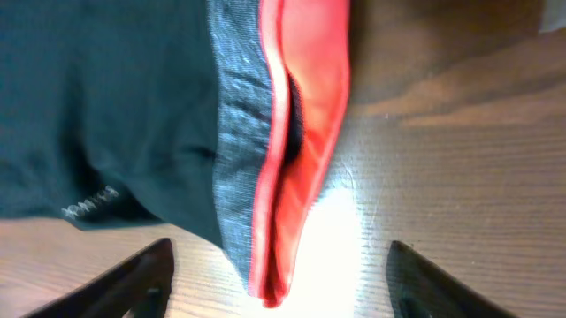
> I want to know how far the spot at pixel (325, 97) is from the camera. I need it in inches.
6.2 inches
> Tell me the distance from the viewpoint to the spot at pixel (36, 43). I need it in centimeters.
21.7 centimeters
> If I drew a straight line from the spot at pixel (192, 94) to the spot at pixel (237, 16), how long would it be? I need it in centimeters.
5.8 centimeters
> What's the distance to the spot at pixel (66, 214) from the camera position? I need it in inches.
10.3 inches
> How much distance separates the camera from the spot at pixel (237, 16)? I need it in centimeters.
16.1 centimeters
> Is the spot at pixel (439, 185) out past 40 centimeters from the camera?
No
